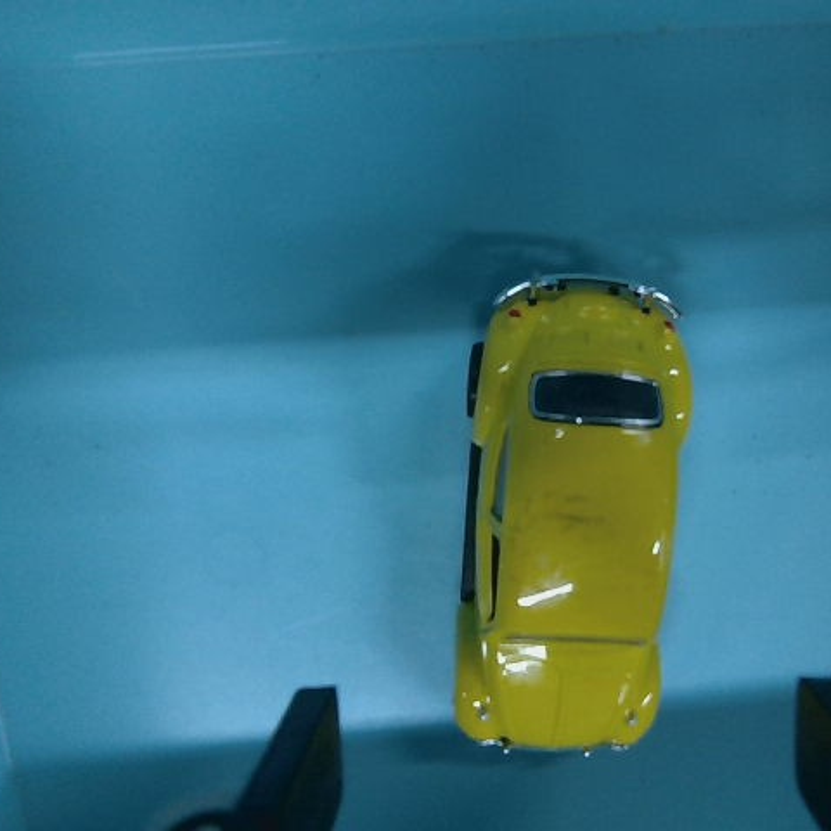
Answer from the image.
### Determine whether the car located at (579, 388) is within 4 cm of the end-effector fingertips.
nope

